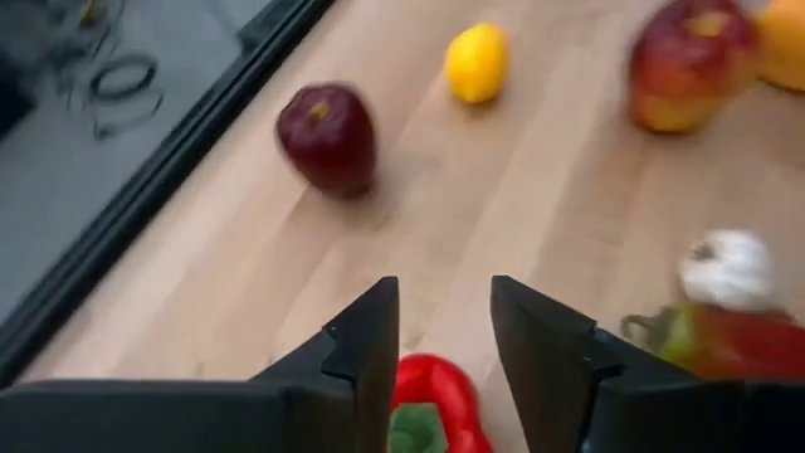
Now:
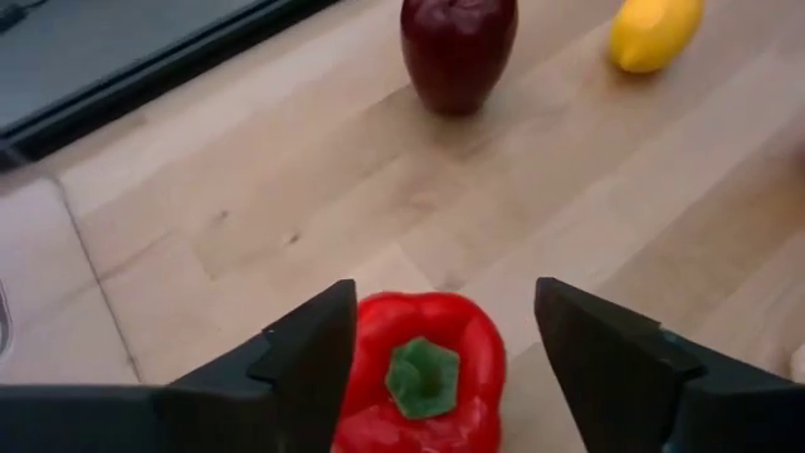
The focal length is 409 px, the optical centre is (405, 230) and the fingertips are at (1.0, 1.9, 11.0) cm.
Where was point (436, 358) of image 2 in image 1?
[418, 416]
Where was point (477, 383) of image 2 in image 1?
[457, 419]
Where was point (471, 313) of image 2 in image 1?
[432, 366]
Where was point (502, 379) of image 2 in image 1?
[477, 408]
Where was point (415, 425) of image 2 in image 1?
out of view
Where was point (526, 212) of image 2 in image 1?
[445, 251]
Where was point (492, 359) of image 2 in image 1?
[462, 395]
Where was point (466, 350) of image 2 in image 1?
[439, 397]
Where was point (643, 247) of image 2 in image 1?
[544, 238]
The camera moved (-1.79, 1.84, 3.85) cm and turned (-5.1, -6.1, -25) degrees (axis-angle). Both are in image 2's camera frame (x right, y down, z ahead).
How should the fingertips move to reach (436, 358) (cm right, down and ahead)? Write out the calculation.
In image 1: (418, 416)
Lens distortion: small
Without the rotation = (418, 416) rotated by (5.1, 6.1, 25) degrees = (390, 372)
Disparity in x = 390 − 436 = -46 px
Pixels from centre = 390 − 405 = -15 px
Depth = (focal length × move right − pixels from centre × move ahead) ÷ disparity = (409 × (-1.79) − (-15) × 3.85) ÷ (-46) = (-732.11 − (-57.75)) ÷ (-46) = -674.36 ÷ (-46) = 14.7 cm
Right of the camera = (x − centre x) × depth ÷ focal length = (436 − 405) × 14.7 ÷ 409 = 1.1 cm
Down from the camera = (y − centre y) × depth ÷ focal length = (358 − 230) × 14.7 ÷ 409 = 4.6 cm
Offset = (right, down, depth) − fingertips = (1.1, 4.6, 14.7) − (1.0, 1.9, 11.0) = (0.1, 2.7, 3.7) cm
Between the fingers? no
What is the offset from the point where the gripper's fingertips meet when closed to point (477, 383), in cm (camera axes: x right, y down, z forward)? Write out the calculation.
In image 1: (457, 419)
Lens distortion: small
Without the rotation = (457, 419) rotated by (5.1, 6.1, 25) degrees = (422, 392)
Disparity in x = 422 − 477 = -55 px
Pixels from centre = 422 − 405 = 17 px
Depth = (focal length × move right − pixels from centre × move ahead) ÷ disparity = (409 × (-1.79) − 17 × 3.85) ÷ (-55) = (-732.11 − 65.45) ÷ (-55) = -797.56 ÷ (-55) = 14.5 cm
Right of the camera = (x − centre x) × depth ÷ focal length = (477 − 405) × 14.5 ÷ 409 = 2.6 cm
Down from the camera = (y − centre y) × depth ÷ focal length = (383 − 230) × 14.5 ÷ 409 = 5.4 cm
Offset = (right, down, depth) − fingertips = (2.6, 5.4, 14.5) − (1.0, 1.9, 11.0) = (1.6, 3.5, 3.5) cm
Between the fingers? no
